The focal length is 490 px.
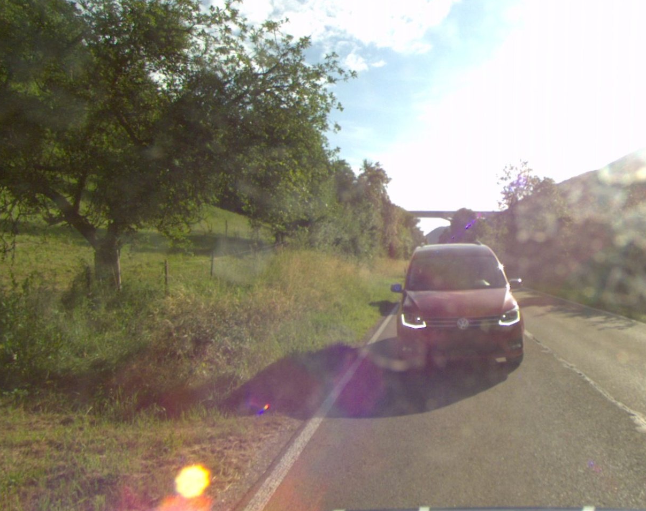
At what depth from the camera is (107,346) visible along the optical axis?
783 centimetres

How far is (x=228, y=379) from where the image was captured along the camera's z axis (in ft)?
20.2

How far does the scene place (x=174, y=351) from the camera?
6.39 meters

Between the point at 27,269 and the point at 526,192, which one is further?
the point at 526,192

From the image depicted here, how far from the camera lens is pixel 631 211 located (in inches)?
659

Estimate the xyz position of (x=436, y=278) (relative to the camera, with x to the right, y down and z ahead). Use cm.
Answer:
(194, 39, 788)

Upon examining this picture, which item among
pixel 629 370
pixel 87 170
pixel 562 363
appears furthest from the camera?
pixel 87 170

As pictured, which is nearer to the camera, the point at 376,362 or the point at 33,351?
the point at 33,351

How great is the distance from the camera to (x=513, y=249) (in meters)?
46.8

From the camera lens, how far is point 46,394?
21.9 ft

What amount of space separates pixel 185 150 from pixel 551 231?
86.1ft

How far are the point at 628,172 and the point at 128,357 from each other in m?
21.4

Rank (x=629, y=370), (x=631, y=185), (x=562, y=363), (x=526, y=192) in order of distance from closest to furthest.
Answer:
(x=629, y=370), (x=562, y=363), (x=631, y=185), (x=526, y=192)

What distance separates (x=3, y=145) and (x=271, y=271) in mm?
9463

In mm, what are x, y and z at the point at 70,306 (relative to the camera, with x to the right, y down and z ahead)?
(-3670, 787, 8396)

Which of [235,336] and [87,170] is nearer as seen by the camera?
[235,336]

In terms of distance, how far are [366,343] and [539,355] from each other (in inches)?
145

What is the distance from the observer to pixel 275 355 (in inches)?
299

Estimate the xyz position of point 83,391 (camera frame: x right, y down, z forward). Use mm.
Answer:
(-2739, 1639, 6558)

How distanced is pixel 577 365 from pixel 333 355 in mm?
3881

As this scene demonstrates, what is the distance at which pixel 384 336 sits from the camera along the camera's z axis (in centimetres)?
1075

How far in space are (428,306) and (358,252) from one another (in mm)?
27542

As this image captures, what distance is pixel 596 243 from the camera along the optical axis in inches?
728
